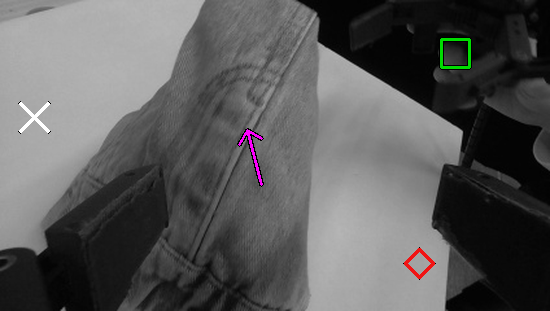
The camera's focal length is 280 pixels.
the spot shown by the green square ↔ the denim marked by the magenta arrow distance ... 21.7 centimetres
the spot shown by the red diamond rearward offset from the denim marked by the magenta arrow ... 16.5 centimetres
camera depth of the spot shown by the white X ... 23.2 centimetres
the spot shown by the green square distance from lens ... 23.3 centimetres
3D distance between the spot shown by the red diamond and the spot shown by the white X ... 36.9 centimetres
